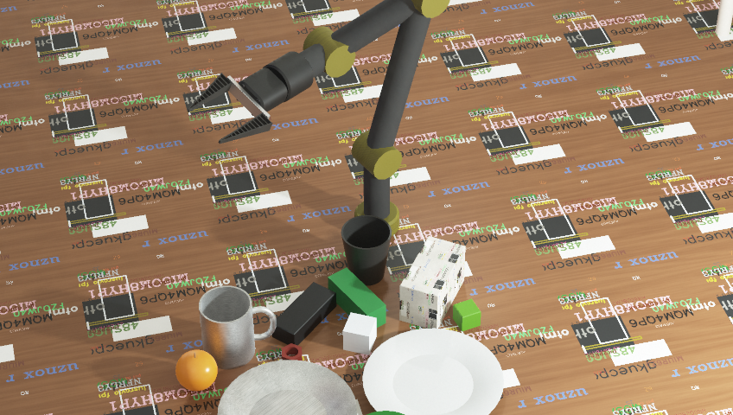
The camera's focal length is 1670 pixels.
[request] Distance of the surface at <538, 166> relative to the surface at <399, 406>?
(A) 0.63m
(B) 1.98m
(C) 3.51m
(D) 1.12m
[reply] A
[request] What's the range from the camera to the mug located at <231, 326>?
(A) 5.70m
(B) 3.84m
(C) 2.58m
[reply] C
[request] the depth at the box located at <431, 283>?
(A) 4.05m
(B) 2.67m
[reply] B
